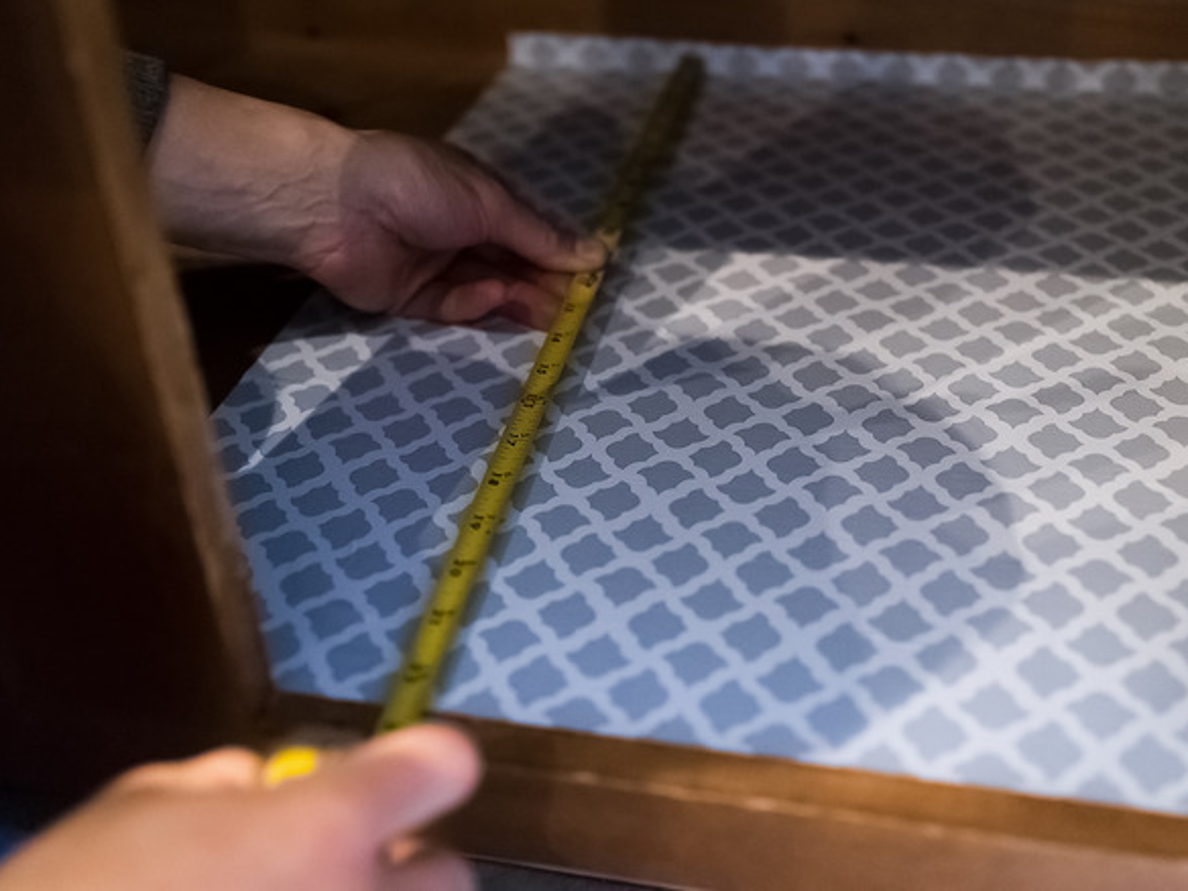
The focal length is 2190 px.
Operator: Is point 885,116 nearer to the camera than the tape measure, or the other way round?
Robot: the tape measure
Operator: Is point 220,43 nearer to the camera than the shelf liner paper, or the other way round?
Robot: the shelf liner paper
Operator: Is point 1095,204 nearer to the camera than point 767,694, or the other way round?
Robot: point 767,694
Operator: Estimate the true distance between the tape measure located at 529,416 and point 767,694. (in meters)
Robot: about 0.24 m
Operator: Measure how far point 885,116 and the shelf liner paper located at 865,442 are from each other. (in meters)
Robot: about 0.40 m
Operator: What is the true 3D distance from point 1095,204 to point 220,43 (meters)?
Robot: about 0.62 m
